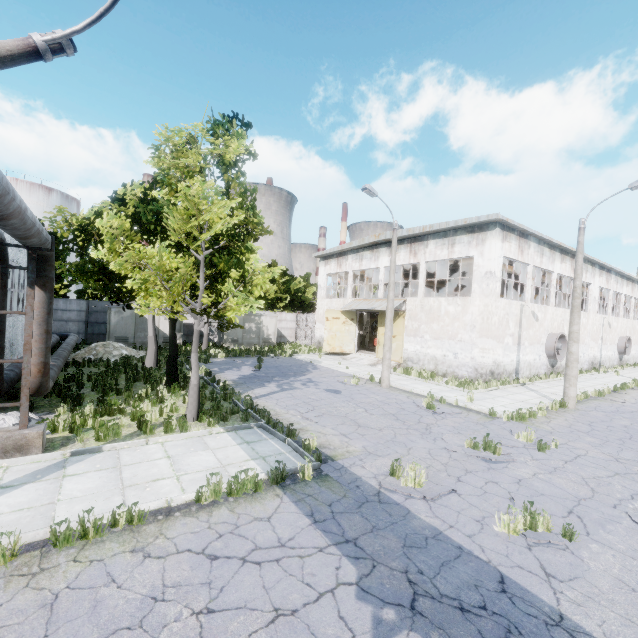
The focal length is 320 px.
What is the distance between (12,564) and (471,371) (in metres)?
20.7

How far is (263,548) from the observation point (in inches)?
195

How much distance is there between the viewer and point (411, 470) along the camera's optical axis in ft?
25.4

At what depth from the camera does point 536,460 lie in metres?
8.92

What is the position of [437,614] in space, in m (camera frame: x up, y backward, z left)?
(-3.71, -4.02, -1.49)

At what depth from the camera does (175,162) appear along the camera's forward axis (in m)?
9.04

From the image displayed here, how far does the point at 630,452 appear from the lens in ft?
32.7

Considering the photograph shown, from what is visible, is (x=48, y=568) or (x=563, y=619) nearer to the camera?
(x=563, y=619)

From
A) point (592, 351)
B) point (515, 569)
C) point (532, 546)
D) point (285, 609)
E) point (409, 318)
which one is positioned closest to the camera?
point (285, 609)

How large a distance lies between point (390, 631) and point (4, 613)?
448 cm

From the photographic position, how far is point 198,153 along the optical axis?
9.31 m

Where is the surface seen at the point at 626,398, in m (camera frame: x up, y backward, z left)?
(-4.55, -18.35, -17.62)

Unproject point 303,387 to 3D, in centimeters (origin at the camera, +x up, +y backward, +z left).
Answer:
(-343, -1605, 78)

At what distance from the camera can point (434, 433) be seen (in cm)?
1057

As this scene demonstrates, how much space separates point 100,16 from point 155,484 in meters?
7.69

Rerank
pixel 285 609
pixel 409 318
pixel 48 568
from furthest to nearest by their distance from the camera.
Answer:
pixel 409 318, pixel 48 568, pixel 285 609

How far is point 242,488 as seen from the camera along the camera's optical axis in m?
6.42

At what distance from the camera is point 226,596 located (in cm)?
409

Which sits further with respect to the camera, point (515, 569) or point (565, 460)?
point (565, 460)

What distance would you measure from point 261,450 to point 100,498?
11.8 ft

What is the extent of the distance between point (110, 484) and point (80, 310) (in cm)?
2572

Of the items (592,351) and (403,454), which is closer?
(403,454)

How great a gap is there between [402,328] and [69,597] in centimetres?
2287
